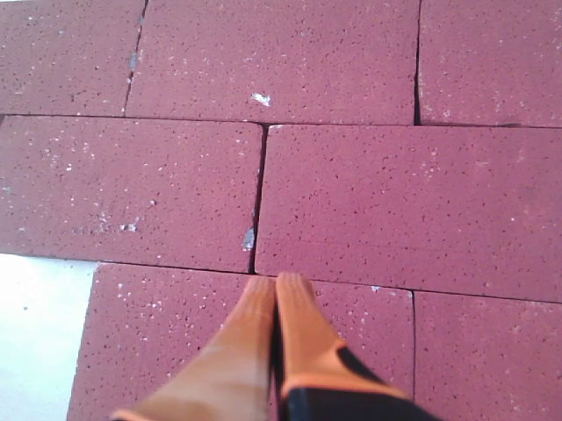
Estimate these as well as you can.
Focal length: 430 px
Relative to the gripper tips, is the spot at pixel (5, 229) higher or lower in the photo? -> Higher.
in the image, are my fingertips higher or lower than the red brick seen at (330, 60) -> Lower.
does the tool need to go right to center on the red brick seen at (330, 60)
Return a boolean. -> True
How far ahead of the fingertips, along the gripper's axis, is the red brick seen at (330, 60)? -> 26.3 cm.
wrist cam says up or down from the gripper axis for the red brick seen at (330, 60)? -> Up.
